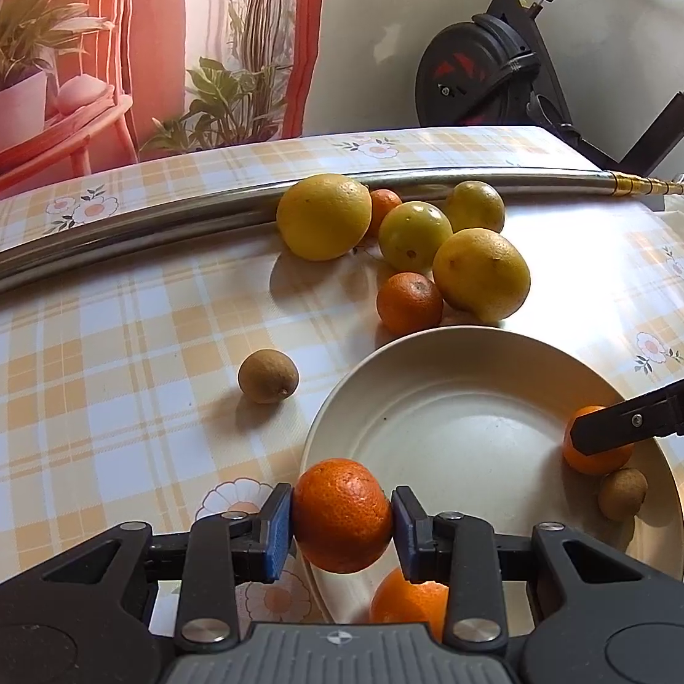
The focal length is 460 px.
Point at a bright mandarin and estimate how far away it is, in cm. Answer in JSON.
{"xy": [342, 515], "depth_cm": 12.7}
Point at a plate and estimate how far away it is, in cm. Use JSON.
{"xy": [651, 462], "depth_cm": 20.5}
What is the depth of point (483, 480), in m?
0.211
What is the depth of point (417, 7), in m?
1.061
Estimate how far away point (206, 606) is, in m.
0.066
